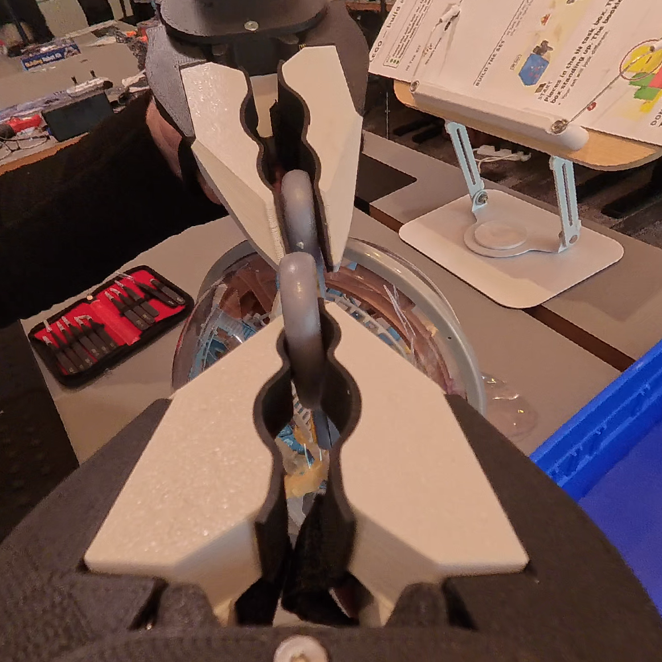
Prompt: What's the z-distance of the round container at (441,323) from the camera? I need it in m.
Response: Depth: 0.214 meters.

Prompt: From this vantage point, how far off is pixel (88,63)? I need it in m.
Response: The camera is 1.602 meters from pixel (88,63).

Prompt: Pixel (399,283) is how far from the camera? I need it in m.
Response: 0.214 meters or so.

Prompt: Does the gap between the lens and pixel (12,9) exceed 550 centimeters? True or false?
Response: False

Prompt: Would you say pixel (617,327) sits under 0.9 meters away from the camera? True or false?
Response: True

